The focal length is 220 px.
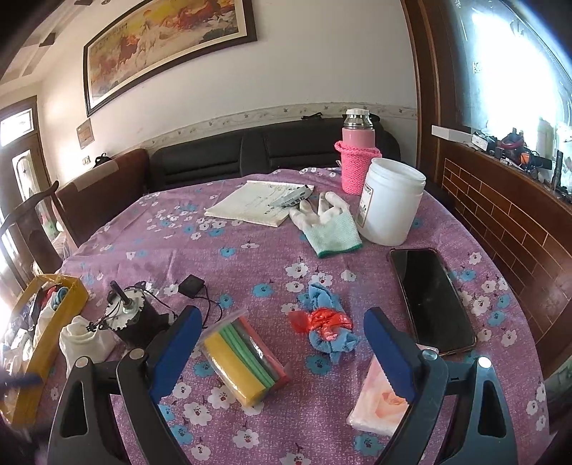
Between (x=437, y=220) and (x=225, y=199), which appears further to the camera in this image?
(x=225, y=199)

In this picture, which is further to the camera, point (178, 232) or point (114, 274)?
point (178, 232)

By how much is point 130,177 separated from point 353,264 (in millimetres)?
1793

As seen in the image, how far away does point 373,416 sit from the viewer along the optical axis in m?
0.11

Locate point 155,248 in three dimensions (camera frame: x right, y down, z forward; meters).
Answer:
(-0.241, 0.002, 0.366)

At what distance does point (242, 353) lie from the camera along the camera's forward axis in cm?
17.1

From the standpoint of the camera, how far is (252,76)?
4.067 ft

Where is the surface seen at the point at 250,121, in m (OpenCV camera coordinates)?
(-0.243, -0.943, 1.443)

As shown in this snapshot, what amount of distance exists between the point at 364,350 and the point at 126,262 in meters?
0.40

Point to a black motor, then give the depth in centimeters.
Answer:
[134, 318], 16.9 centimeters

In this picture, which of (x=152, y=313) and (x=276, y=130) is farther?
(x=276, y=130)

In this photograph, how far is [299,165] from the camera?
4.423 ft

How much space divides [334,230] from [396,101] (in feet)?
5.29

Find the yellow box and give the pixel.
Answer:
(43, 343)

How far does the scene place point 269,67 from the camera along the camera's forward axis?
1.19 m

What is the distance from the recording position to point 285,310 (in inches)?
8.97

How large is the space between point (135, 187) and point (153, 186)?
0.575 feet

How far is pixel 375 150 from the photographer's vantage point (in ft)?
1.24

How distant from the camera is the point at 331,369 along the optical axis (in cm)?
16.5
